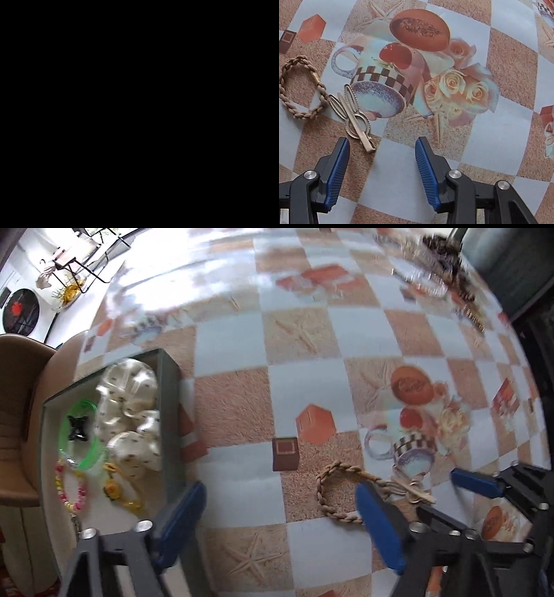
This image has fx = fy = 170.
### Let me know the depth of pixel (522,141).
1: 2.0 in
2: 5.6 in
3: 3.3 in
2

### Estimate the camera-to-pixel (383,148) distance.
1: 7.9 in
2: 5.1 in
2

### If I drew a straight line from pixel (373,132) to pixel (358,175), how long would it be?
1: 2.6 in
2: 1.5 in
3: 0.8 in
2

